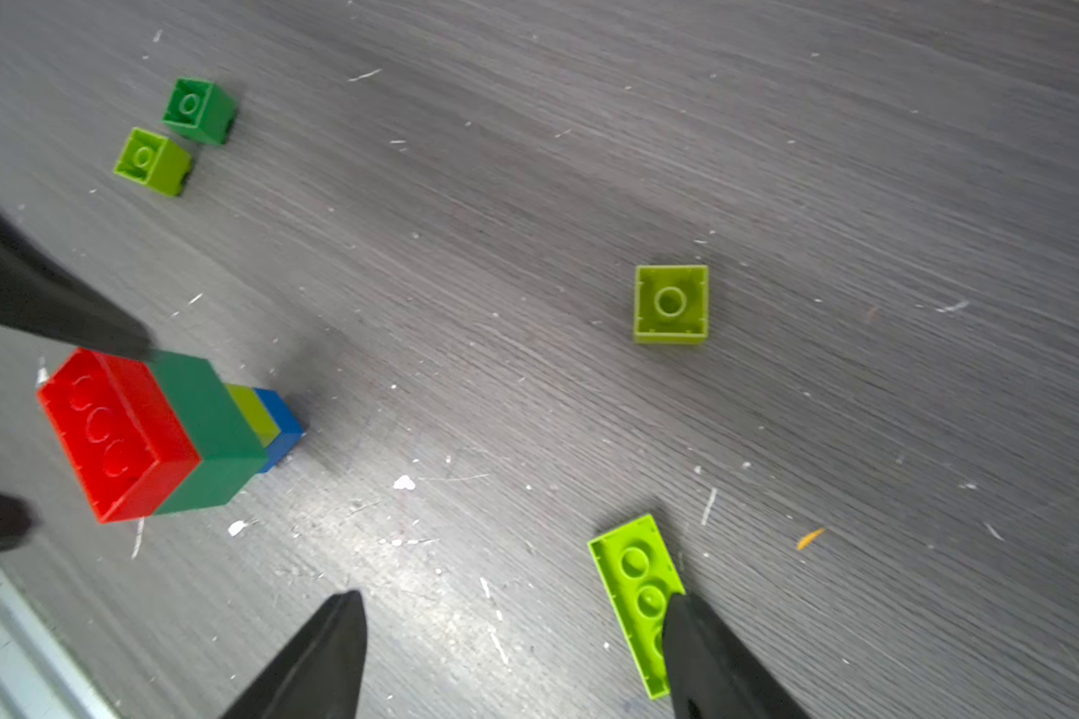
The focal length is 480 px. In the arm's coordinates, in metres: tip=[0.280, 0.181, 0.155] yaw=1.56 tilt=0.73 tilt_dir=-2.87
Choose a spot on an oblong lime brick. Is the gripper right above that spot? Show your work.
Oblong lime brick: at (634, 579)
Where the gripper would land: (599, 528)
Gap right in the picture ≈ 0.016 m
Gap up in the picture ≈ -0.018 m
Picture right, in the arm's axes = (cos(yaw), sin(yaw)) = (cos(1.56), sin(1.56)) = (0.011, 1.000)
Picture up, in the arm's axes = (-sin(yaw), cos(yaw)) = (-1.000, 0.011)
Move = gap right * picture right + gap up * picture up = 0.016 * (0.011, 1.000) + (-0.018) * (-1.000, 0.011) = (0.018, 0.016) m
Goal = tip + move = (0.280, 0.181) + (0.018, 0.016) = (0.298, 0.197) m
Distance to move = sqrt(0.018^2 + 0.016^2) = 0.024 m
Lined up (within 0.02 m)? 0.024 >= 0.02, so no
